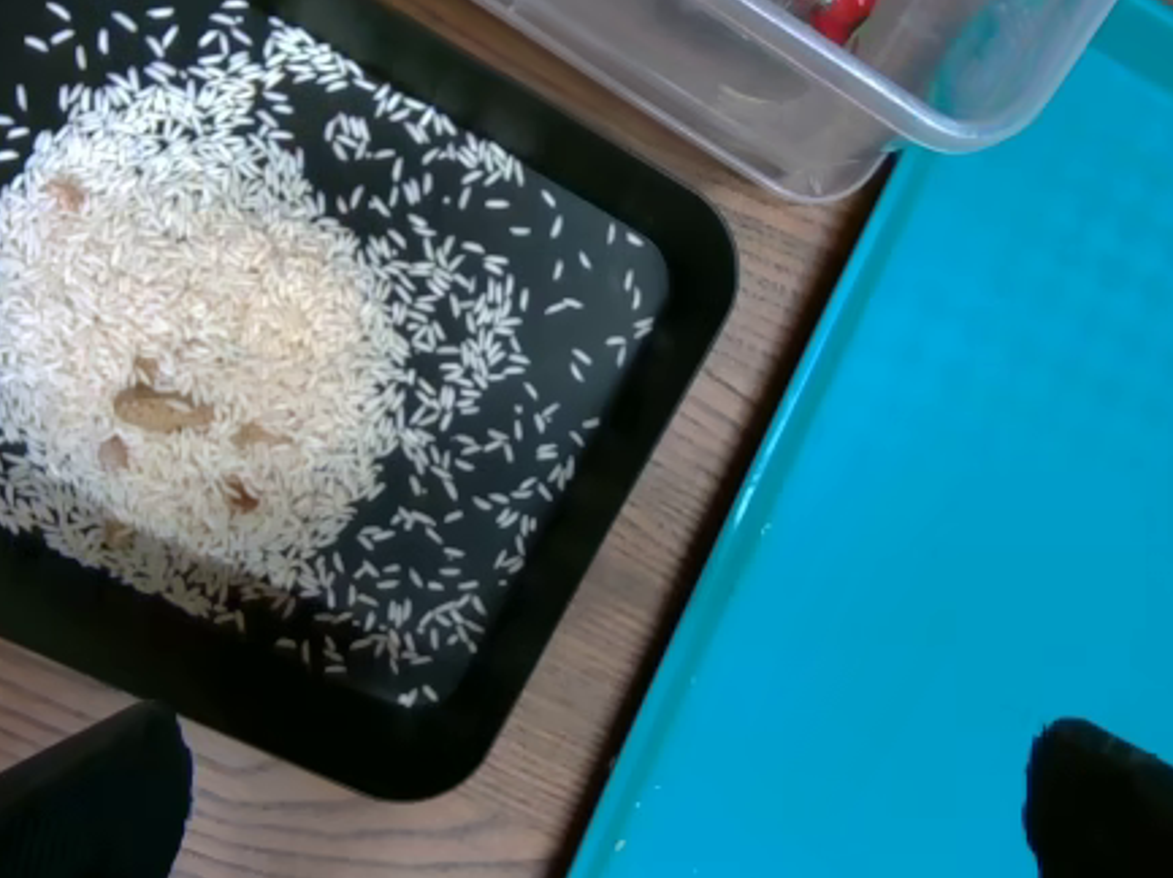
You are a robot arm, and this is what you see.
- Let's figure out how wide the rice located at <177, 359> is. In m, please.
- 0.125 m or so.
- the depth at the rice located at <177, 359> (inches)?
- I'd estimate 9.9 in.
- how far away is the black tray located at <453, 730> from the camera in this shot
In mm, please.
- Roughly 268 mm from the viewpoint.
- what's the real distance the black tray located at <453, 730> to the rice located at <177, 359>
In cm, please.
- Close to 13.6 cm.
